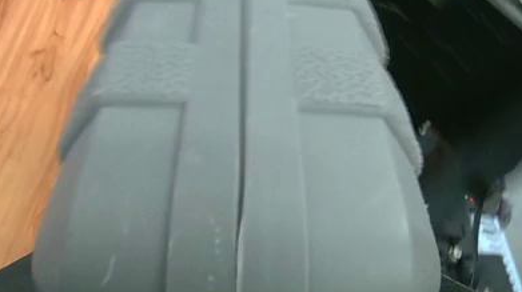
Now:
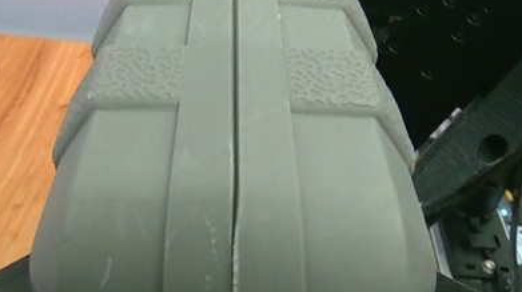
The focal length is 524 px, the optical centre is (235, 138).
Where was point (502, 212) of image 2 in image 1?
[468, 199]
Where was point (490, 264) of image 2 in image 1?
[457, 253]
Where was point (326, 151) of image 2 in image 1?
moved
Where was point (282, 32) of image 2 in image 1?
moved
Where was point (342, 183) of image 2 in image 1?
moved
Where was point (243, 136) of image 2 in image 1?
moved
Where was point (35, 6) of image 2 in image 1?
out of view
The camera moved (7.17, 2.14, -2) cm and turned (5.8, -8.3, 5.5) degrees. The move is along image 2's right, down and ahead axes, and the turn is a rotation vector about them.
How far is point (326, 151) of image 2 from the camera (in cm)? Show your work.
Match in image 1: it moved, so can't triangulate
Estimated depth ≈ 7.3 cm
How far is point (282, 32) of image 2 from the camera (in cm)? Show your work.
Match in image 1: it moved, so can't triangulate
Estimated depth ≈ 9.0 cm
